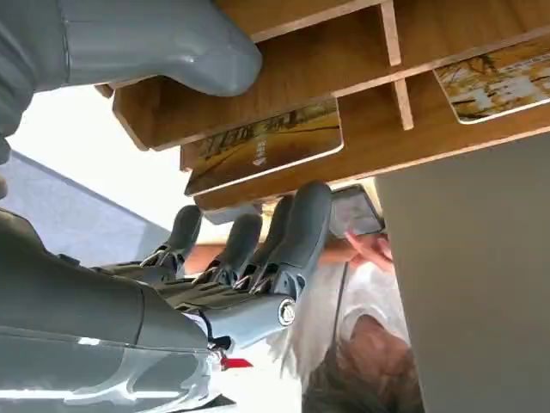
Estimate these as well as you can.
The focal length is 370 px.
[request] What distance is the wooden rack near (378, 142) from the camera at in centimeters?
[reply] 14.4 cm
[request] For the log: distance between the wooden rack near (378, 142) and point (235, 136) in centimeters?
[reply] 5.5 cm
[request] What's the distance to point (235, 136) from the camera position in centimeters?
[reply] 13.6 cm
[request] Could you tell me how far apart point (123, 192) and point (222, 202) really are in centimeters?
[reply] 30.2 cm
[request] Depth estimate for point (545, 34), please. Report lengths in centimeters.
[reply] 11.4 cm
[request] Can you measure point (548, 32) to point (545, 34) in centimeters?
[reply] 0.1 cm
